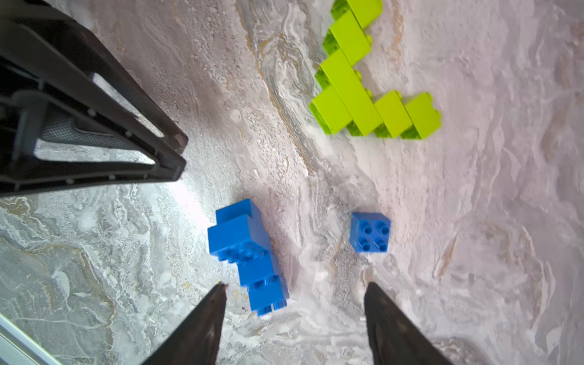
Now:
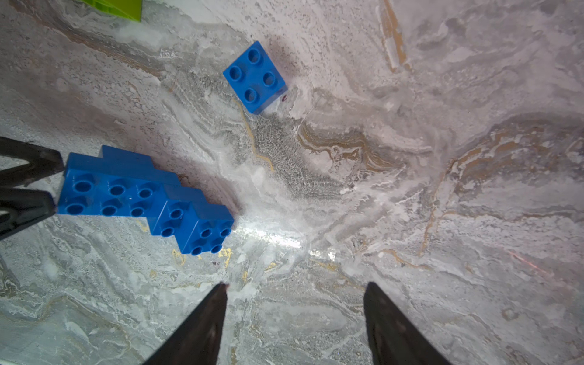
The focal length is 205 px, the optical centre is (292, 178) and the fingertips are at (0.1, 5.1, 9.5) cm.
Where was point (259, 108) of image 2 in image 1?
[361, 250]
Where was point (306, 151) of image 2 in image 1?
[359, 282]
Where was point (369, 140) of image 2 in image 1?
[396, 302]
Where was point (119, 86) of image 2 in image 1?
[277, 153]
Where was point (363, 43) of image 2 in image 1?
[430, 252]
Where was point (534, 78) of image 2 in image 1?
[484, 326]
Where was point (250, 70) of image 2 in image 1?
[375, 231]
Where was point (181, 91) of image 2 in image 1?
[316, 192]
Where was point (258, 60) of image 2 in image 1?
[384, 233]
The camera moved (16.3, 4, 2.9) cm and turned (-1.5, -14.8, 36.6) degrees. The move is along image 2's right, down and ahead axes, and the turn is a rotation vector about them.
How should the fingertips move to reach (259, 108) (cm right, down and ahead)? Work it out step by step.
Match in image 1: (361, 250)
Lens distortion: small
With the camera's turn undone = (361, 250) rotated by (1.5, 14.8, -36.6) degrees = (457, 174)
Parallax in x = 457 - 259 = 198 px
Pixels from centre = 457 - 292 = 165 px
Depth = (focal length * move right - pixels from centre * move ahead) / parallax = (205 * 16.3 - 165 * 2.9) / 198 = (3341.5 - 478.5) / 198 = 2863 / 198 = 14.5 cm
Right of the camera ≈ -2.3 cm
Down from the camera ≈ -4.6 cm
From the fingertips = (right, down, depth) - fingertips = (-2.3, -4.6, 14.5) - (0.1, 5.1, 9.5) = (-2.4, -9.7, 5.0) cm
Between the fingers? no
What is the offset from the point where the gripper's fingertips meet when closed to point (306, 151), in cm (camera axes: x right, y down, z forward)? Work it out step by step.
Match in image 1: (359, 282)
Lens distortion: small
With the camera's turn undone = (359, 282) rotated by (1.5, 14.8, -36.6) degrees = (479, 205)
Parallax in x = 479 - 306 = 173 px
Pixels from centre = 479 - 292 = 187 px
Depth = (focal length * move right - pixels from centre * move ahead) / parallax = (205 * 16.3 - 187 * 2.9) / 173 = (3341.5 - 542.3) / 173 = 2799.2 / 173 = 16.2 cm
Right of the camera = (x - centre x) * depth / focal length = (306 - 292) * 16.2 / 205 = 1.1 cm
Down from the camera = (y - centre y) * depth / focal length = (151 - 178) * 16.2 / 205 = -2.1 cm
From the fingertips = (right, down, depth) - fingertips = (1.1, -2.1, 16.2) - (0.1, 5.1, 9.5) = (1.0, -7.2, 6.7) cm
Between the fingers? no
